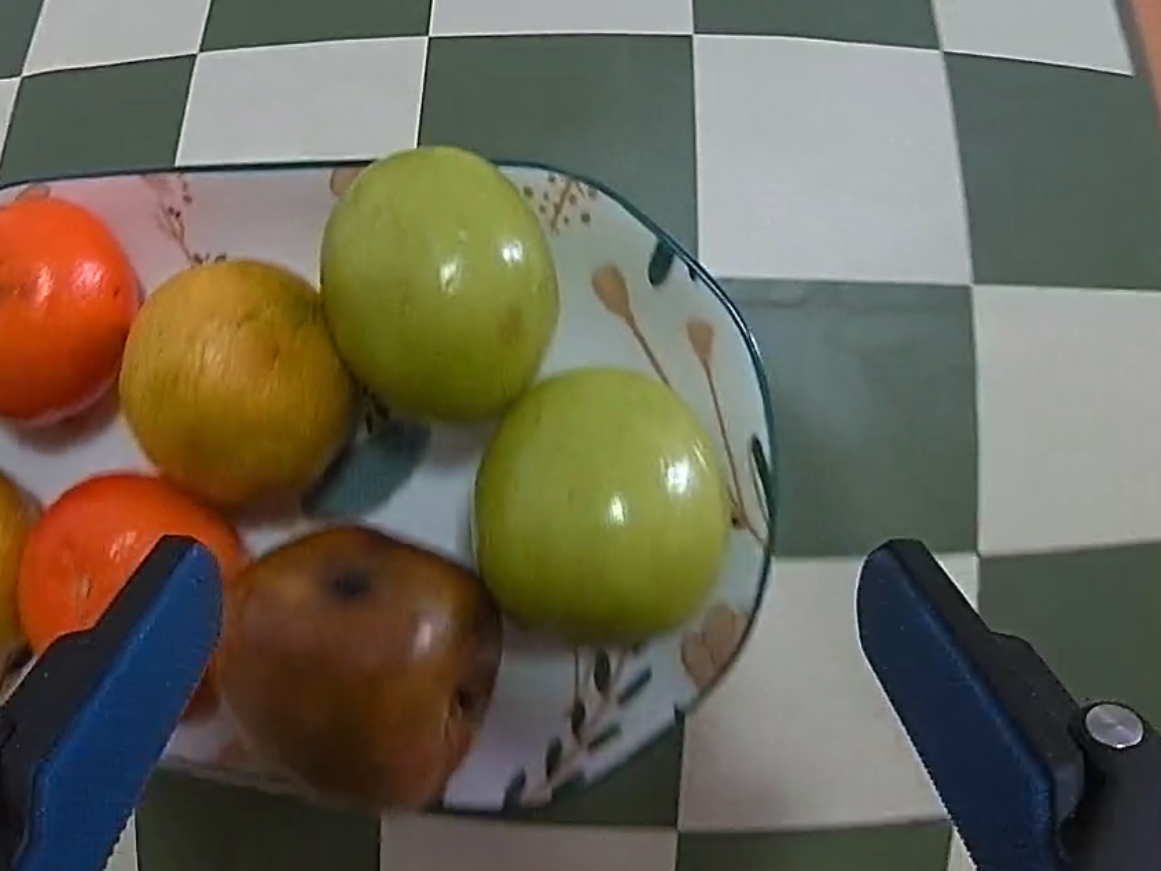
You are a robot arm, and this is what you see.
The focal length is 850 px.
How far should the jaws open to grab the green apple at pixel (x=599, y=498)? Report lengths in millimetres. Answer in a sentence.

The span of the green apple at pixel (x=599, y=498) from edge to edge is 50 millimetres.

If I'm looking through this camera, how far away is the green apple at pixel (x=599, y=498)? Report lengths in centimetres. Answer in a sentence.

The green apple at pixel (x=599, y=498) sits 15.6 centimetres from the camera.

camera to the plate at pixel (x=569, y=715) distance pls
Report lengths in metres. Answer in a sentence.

Relative to the camera, the plate at pixel (x=569, y=715) sits at a depth of 0.184 metres.

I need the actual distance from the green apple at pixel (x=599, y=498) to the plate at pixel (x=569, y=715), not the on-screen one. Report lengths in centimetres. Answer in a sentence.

The actual distance between the green apple at pixel (x=599, y=498) and the plate at pixel (x=569, y=715) is close to 6.7 centimetres.

